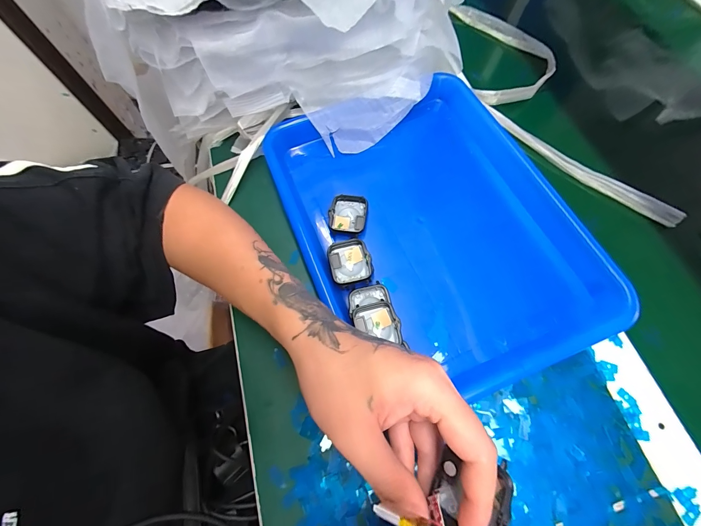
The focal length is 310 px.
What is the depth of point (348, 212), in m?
0.32
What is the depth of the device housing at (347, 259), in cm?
29.6
